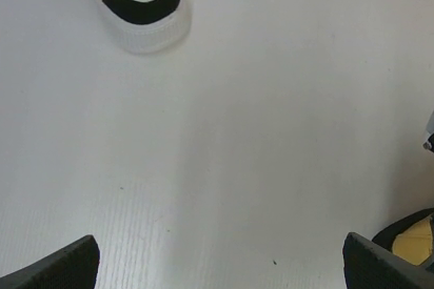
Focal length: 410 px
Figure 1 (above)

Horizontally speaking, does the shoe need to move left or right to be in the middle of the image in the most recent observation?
right

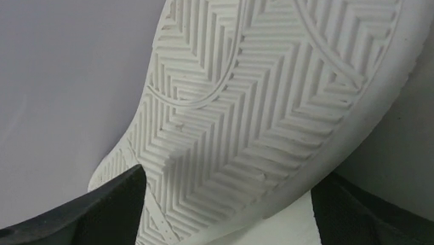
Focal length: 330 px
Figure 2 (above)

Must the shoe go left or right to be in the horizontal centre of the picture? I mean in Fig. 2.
left

